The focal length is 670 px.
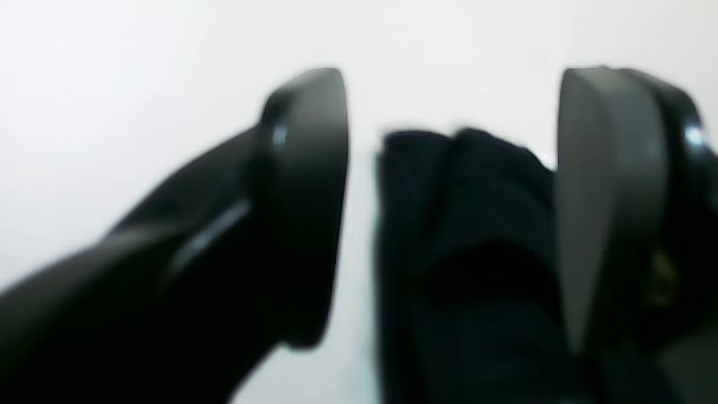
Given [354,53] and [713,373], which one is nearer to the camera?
[713,373]

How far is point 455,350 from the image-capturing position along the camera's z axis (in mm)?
243

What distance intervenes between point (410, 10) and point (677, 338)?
0.232 m

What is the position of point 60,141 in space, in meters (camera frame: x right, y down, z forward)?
(-0.093, -0.020, 0.229)

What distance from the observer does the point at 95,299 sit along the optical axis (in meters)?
0.070

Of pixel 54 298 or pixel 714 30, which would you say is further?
pixel 714 30

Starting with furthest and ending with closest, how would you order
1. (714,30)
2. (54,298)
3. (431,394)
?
(714,30)
(431,394)
(54,298)

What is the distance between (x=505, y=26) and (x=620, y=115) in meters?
0.240

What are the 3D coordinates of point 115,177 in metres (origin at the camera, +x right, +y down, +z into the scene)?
(-0.077, -0.009, 0.232)

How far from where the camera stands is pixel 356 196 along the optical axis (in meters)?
0.261

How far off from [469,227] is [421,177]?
0.026 metres

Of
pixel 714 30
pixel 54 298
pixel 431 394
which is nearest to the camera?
pixel 54 298

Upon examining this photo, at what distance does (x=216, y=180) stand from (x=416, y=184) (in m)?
0.172

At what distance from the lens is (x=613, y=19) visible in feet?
1.122

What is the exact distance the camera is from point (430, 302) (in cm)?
24.5

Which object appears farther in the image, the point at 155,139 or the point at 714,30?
the point at 714,30

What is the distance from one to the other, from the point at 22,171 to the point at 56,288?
0.558 ft

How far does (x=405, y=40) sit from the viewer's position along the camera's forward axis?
0.288 metres

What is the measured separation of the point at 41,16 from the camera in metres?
0.237

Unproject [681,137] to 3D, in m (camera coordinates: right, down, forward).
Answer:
(0.042, -0.008, 0.081)

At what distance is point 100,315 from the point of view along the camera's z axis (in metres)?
0.070

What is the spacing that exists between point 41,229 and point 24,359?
0.173 m

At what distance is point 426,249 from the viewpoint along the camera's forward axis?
0.814ft
